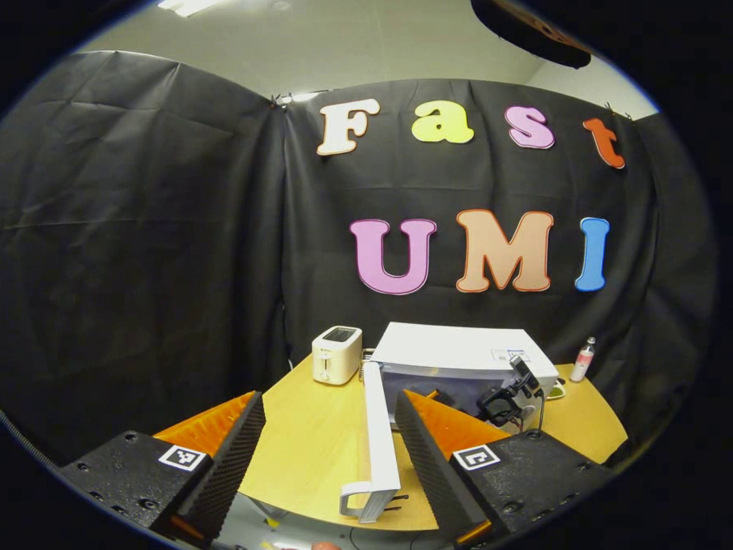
Question: Judging from the image, how far is the microwave door located at (378, 437) from the surface at (184, 108)?
Answer: 41.8 inches or so.

Question: Hey, which is nearer the camera, the small cream toaster located at (336, 354) or the microwave door located at (378, 437)?
Answer: That's the microwave door.

Question: how far the small cream toaster located at (336, 354) from the surface at (300, 317)
Answer: Looks like 13.6 inches.

